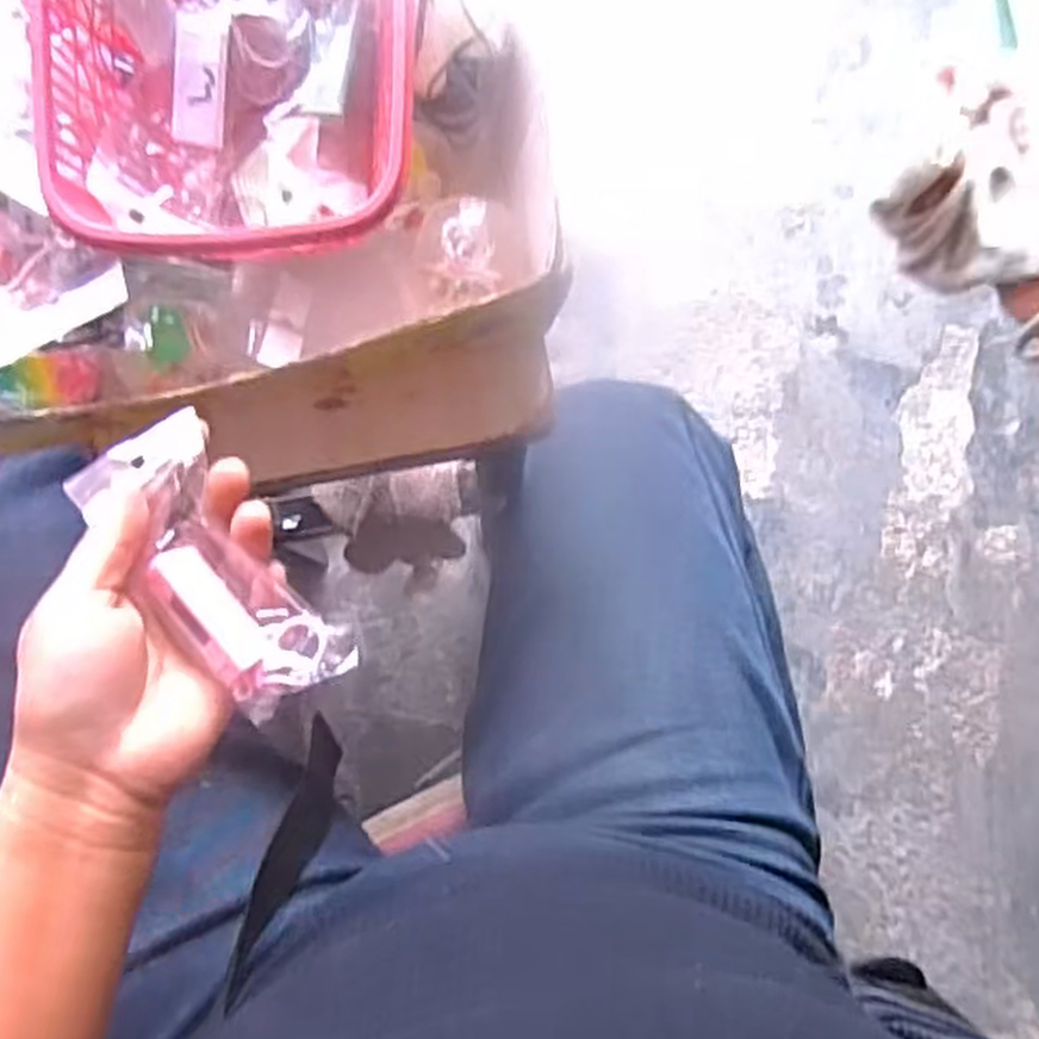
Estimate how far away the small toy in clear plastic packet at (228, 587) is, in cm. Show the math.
Edge pixels: (123, 441), (301, 694)
Actual size ≈ 11.9 cm
Size in pixels = sqrt((301 - 123)^2 + (694 - 441)^2) = 309 px
Focal length ≈ 950 px
Depth = focal length * actual size / size in pixels = 950 * 11.9 / 309 = 36.6 cm
